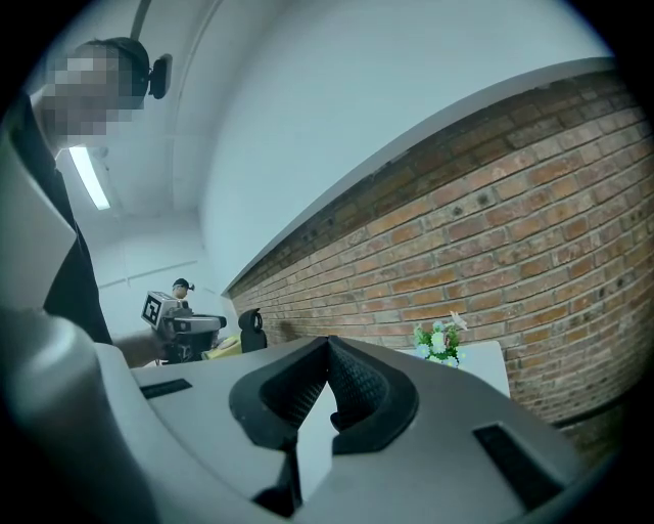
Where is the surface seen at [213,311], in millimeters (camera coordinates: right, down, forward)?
(-1953, 831, 2213)

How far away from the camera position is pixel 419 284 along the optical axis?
49.2 centimetres

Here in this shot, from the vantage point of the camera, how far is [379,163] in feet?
1.369

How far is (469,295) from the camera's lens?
15.21 inches

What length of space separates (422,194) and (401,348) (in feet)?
1.980

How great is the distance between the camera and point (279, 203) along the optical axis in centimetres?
66.4

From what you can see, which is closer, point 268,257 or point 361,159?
point 361,159

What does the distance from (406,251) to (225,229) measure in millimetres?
1500

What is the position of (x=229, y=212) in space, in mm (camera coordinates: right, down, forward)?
(-824, -421, 1133)

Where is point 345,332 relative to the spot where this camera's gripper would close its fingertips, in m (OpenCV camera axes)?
(0.101, 0.312, 0.664)

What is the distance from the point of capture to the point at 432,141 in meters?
0.352

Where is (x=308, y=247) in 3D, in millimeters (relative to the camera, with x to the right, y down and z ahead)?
(-106, -83, 815)

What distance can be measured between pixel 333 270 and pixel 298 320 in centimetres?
53.9

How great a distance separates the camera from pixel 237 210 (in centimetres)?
100.9

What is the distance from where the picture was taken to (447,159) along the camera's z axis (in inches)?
13.59

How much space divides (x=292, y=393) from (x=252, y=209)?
970mm

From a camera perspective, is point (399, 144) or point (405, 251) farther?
point (405, 251)

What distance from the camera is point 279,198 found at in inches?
25.89

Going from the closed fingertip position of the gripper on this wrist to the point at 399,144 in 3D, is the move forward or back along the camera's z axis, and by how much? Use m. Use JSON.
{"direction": "forward", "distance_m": 0.237}

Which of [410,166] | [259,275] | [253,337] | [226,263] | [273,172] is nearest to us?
[410,166]

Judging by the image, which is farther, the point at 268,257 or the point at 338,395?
the point at 268,257

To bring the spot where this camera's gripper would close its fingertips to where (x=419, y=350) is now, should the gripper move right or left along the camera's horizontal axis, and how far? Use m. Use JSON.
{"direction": "right", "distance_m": 0.240}

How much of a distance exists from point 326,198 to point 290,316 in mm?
897

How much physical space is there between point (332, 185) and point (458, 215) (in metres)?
0.402

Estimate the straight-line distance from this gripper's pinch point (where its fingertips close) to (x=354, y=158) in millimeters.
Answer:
470

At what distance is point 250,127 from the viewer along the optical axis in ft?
2.339

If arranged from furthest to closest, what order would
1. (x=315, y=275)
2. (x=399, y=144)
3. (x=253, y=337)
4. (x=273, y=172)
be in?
(x=253, y=337)
(x=315, y=275)
(x=273, y=172)
(x=399, y=144)
